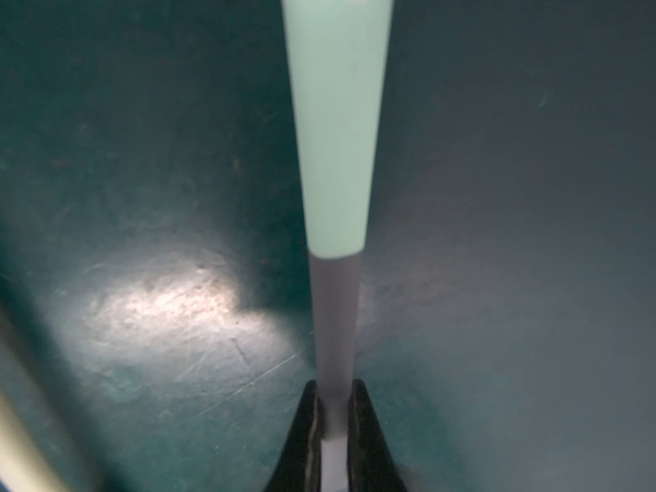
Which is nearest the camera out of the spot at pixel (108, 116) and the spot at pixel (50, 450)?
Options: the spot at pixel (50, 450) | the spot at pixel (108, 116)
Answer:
the spot at pixel (108, 116)
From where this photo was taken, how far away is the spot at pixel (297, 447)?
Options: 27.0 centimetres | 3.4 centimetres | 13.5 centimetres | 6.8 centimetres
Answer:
6.8 centimetres
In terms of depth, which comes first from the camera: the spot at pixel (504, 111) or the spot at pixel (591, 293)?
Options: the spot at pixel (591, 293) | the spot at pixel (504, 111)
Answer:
the spot at pixel (504, 111)
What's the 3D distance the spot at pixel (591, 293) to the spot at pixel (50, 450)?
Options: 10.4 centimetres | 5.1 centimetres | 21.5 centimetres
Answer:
21.5 centimetres
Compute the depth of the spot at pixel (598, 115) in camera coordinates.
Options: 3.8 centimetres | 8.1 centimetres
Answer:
8.1 centimetres
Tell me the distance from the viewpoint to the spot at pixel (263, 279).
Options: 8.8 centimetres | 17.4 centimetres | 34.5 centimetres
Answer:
8.8 centimetres
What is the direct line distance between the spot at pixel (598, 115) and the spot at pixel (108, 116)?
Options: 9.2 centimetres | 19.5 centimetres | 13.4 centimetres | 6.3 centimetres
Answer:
13.4 centimetres
